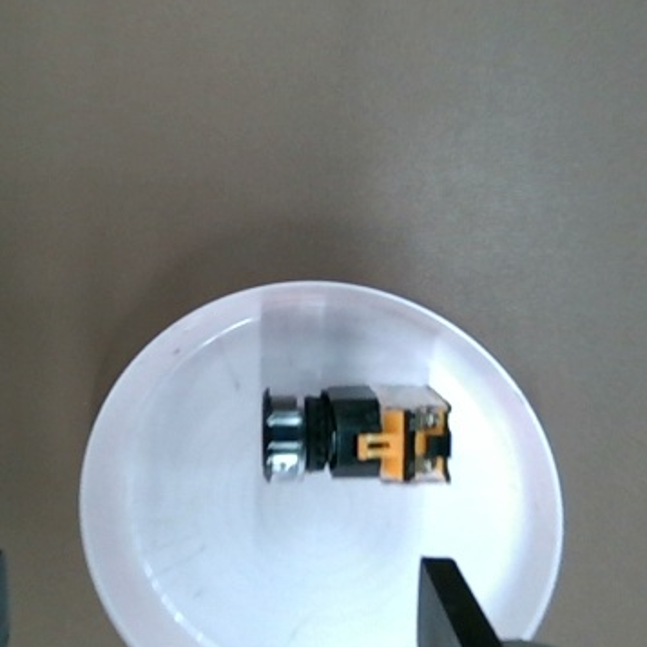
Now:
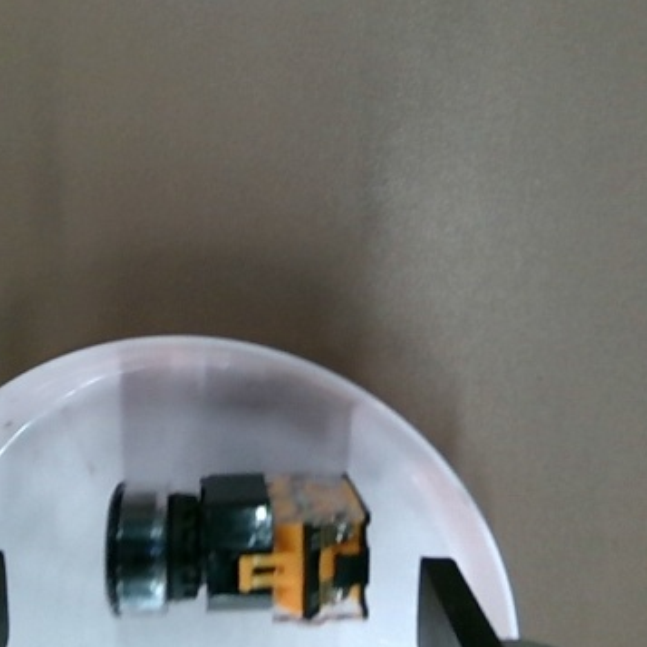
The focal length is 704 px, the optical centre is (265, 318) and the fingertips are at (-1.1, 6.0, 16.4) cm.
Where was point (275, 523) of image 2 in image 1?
[383, 411]
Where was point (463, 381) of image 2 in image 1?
[519, 316]
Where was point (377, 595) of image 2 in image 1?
[456, 467]
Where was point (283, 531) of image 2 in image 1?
[389, 417]
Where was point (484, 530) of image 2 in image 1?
[537, 427]
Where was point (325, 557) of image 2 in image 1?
[419, 436]
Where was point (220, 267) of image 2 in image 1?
[333, 231]
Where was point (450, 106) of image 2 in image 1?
[509, 109]
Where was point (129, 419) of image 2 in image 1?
[266, 346]
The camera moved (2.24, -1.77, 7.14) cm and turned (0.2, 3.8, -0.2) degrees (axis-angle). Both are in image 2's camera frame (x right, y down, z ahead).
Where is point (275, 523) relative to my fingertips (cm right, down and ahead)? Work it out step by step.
Same point in image 1: (383, 411)
Lens distortion: small
Corrected for the turn = (383, 411) rotated by (-0.2, -3.8, 0.2) degrees = (335, 413)
Disparity in y = 413 - 523 = -110 px
Pixels from centre = 413 - 318 = 95 px
Depth = (focal length * move down - pixels from centre * move ahead) / disparity = (704 * (-1.77) - 95 * 7.14) / (-110) = (-1246.08 - 678.3) / (-110) = -1924.38 / (-110) = 17.5 cm
Right of the camera = (x - centre x) * depth / focal length = (275 - 265) * 17.5 / 704 = 0.2 cm
Down from the camera = (y - centre y) * depth / focal length = (523 - 318) * 17.5 / 704 = 5.1 cm
Offset = (right, down, depth) - fingertips = (0.2, 5.1, 17.5) - (-1.1, 6.0, 16.4) = (1.3, -0.9, 1.1) cm
Would closing now pinch that exact spot? maybe
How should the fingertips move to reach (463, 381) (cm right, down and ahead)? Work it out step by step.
Same point in image 1: (519, 316)
Lens distortion: small
Corrected for the turn = (519, 316) rotated by (-0.2, -3.8, 0.2) degrees = (467, 319)
Disparity in y = 319 - 381 = -62 px
Pixels from centre = 319 - 318 = 1 px
Depth = (focal length * move down - pixels from centre * move ahead) / disparity = (704 * (-1.77) - 1 * 7.14) / (-62) = (-1246.08 - 7.14) / (-62) = -1253.22 / (-62) = 20.2 cm
Right of the camera = (x - centre x) * depth / focal length = (463 - 265) * 20.2 / 704 = 5.7 cm
Down from the camera = (y - centre y) * depth / focal length = (381 - 318) * 20.2 / 704 = 1.8 cm
Offset = (right, down, depth) - fingertips = (5.7, 1.8, 20.2) - (-1.1, 6.0, 16.4) = (6.8, -4.2, 3.8) cm
Would closing now pinch that exact spot? no
